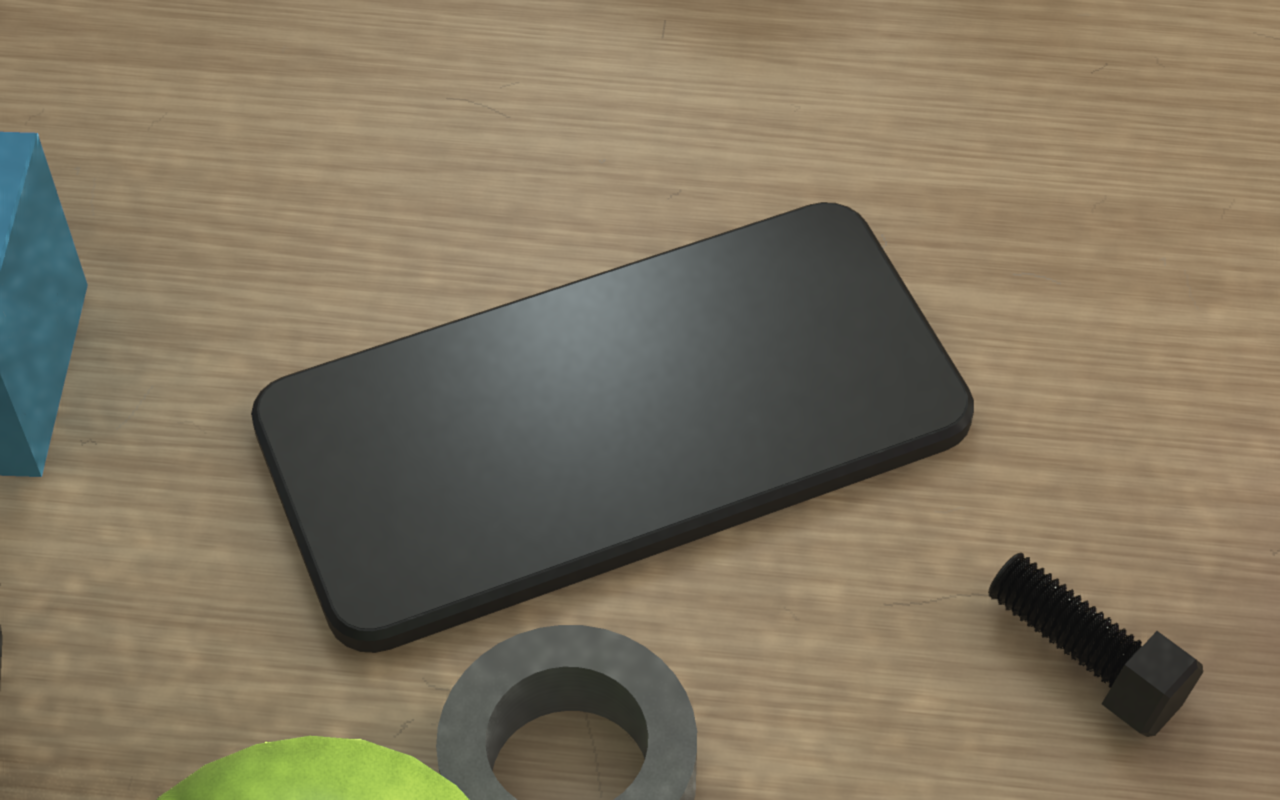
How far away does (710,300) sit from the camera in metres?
0.519

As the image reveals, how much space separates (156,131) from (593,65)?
11.1cm

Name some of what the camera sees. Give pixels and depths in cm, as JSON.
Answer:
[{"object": "bolt", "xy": [1101, 646], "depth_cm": 46.1}]

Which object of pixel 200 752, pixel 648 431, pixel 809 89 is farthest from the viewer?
pixel 809 89

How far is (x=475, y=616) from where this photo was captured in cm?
47.7

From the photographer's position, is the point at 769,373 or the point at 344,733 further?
the point at 769,373

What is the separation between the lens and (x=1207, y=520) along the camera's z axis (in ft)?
1.619

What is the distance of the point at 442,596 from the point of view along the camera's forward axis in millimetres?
474

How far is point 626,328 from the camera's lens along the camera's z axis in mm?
514

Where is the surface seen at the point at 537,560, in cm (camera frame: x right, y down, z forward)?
(-2.2, 3.4, 47.9)

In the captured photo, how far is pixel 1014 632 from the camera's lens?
0.477m

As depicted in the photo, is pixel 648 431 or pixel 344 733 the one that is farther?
pixel 648 431

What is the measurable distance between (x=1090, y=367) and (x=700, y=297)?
0.298 ft

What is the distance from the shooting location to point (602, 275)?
52.3cm

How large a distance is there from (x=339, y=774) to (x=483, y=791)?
0.186 ft

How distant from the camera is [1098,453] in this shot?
1.653ft

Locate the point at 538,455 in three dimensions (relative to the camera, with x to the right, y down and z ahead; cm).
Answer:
(-2.2, 1.2, 49.4)

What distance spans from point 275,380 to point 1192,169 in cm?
22.8
